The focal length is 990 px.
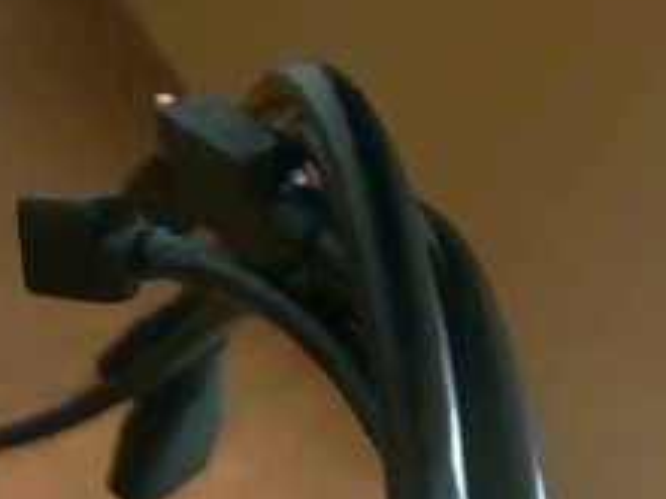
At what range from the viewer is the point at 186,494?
0.62 meters

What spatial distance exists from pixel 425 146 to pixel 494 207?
3.62 inches

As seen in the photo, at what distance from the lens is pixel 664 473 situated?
0.91 m

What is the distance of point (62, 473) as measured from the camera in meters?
0.55

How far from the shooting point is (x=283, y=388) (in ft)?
2.61

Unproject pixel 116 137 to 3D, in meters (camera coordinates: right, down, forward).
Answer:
(-0.171, -0.091, 0.838)

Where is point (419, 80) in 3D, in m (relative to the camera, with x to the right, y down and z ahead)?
(0.086, -0.165, 0.959)

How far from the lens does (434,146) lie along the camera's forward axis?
0.96 m

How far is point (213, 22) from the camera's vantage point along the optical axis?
1.03 meters

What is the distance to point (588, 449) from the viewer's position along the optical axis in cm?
93.0

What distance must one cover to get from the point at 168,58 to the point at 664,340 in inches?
22.40

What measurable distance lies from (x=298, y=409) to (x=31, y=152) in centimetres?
27.2

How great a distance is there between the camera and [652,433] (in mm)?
906

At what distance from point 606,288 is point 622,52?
0.726ft

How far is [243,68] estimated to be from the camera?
1029 mm

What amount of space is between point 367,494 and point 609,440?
0.887 ft

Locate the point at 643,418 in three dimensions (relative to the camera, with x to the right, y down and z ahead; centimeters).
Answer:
(29.7, 16.3, 90.8)
